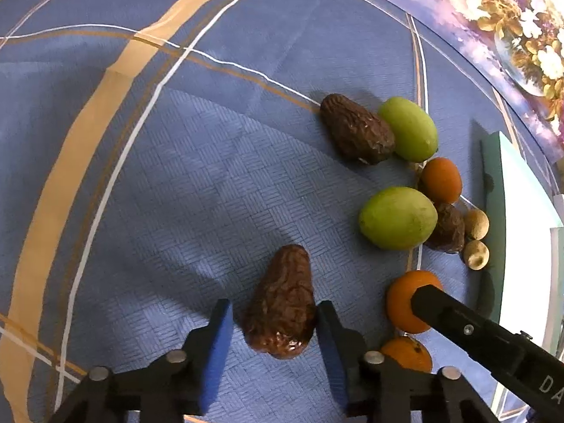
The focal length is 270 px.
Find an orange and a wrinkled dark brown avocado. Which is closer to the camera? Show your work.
Orange: pixel (400, 294), depth ≈ 14.1 cm
Wrinkled dark brown avocado: pixel (280, 313), depth ≈ 10.9 cm
Depths: 10.9 < 14.1
Closer to the camera: wrinkled dark brown avocado
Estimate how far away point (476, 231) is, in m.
0.173
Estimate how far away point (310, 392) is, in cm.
13.1
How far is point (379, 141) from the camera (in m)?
0.139
